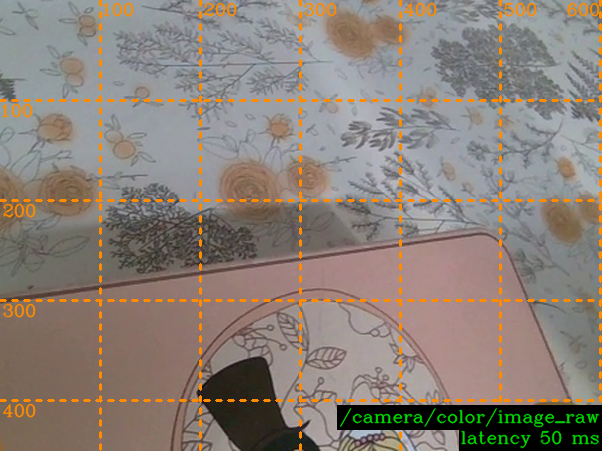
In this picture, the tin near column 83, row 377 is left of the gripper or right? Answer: Left
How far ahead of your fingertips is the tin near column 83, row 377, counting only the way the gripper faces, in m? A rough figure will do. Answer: 0.06 metres
